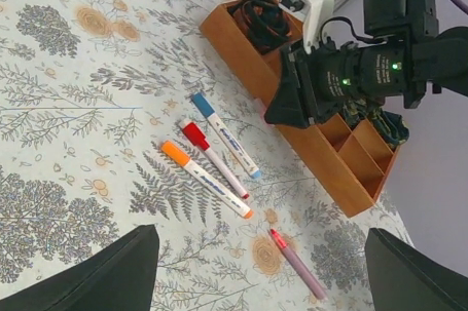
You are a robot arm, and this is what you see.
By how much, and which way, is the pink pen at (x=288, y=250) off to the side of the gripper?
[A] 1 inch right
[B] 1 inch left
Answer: [A] 1 inch right
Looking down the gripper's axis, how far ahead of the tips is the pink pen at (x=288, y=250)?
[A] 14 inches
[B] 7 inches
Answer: [B] 7 inches
